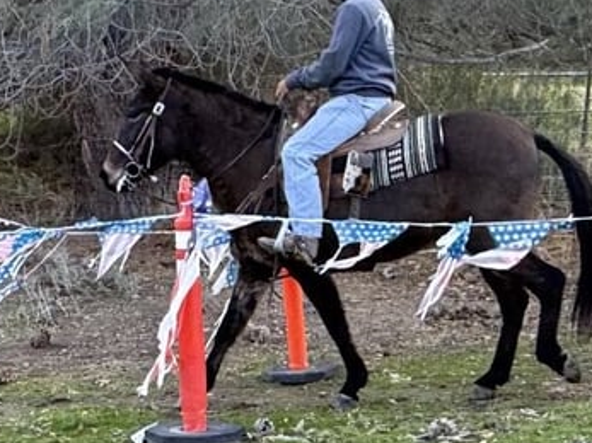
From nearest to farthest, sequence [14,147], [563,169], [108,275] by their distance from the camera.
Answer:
1. [563,169]
2. [108,275]
3. [14,147]

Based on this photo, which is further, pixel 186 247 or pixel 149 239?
pixel 149 239

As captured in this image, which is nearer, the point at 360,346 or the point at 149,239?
the point at 360,346

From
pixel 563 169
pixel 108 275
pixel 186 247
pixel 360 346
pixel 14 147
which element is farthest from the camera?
pixel 14 147

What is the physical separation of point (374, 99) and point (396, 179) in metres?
0.47

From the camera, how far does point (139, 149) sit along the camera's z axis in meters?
7.94

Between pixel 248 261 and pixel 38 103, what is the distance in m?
4.60

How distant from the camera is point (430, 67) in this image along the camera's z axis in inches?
522

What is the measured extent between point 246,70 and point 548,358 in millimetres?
4275

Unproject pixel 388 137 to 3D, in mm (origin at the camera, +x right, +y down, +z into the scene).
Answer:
(500, -459, 7673)

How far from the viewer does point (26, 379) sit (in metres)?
9.06

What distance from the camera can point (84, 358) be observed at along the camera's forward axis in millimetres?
9750

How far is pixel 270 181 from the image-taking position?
25.8 ft

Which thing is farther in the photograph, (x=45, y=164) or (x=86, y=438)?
(x=45, y=164)

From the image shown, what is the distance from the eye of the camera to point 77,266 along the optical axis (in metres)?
12.5

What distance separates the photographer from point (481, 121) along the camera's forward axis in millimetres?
7772

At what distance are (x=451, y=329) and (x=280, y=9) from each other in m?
2.61

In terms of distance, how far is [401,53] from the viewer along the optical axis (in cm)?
1216

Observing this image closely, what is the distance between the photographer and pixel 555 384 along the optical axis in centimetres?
797

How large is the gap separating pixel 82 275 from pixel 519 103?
509cm

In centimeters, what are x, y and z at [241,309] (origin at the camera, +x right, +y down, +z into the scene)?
(-31, 49, 790)

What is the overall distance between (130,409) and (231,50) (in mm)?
3548

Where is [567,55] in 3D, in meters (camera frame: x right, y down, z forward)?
(2.59, -1.59, 13.50)
